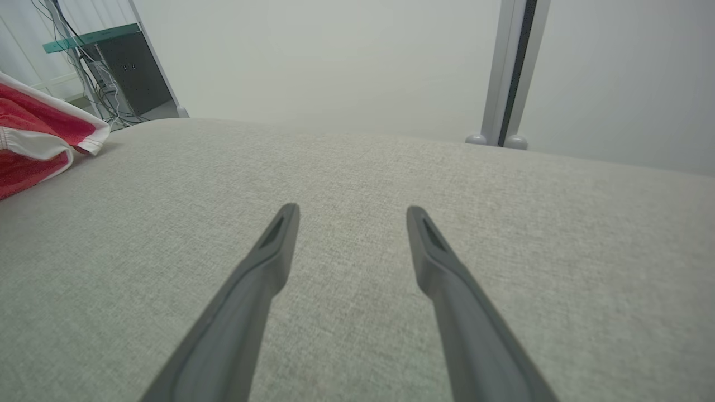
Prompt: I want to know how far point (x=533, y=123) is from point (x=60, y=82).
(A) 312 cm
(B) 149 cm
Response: (A) 312 cm

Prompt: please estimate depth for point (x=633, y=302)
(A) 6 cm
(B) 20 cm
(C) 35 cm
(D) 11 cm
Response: (D) 11 cm

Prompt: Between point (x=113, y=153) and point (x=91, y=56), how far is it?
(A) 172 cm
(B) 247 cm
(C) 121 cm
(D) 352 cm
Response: (A) 172 cm

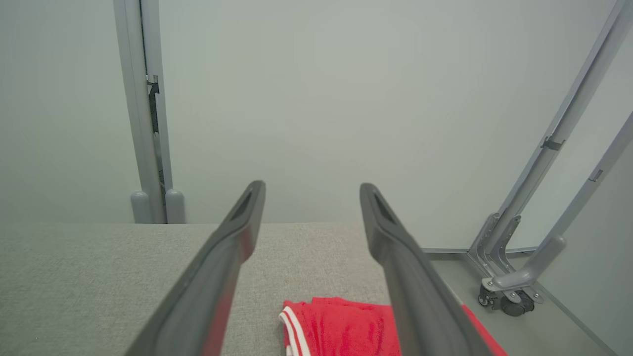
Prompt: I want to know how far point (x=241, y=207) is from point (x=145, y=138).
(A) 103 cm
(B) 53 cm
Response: (B) 53 cm

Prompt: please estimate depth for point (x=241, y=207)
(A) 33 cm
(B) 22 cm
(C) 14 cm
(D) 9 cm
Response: (D) 9 cm

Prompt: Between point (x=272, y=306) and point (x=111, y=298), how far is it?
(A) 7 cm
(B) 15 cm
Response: (B) 15 cm

